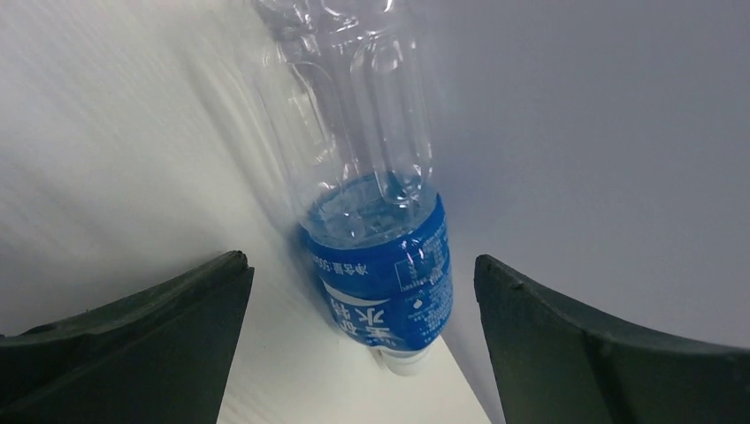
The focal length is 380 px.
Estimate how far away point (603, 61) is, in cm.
12.2
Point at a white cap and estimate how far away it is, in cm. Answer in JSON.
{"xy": [399, 364], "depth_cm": 22.9}
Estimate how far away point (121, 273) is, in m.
0.122
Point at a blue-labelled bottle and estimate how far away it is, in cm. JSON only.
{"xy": [348, 117], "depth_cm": 18.9}
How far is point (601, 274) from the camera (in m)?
0.187
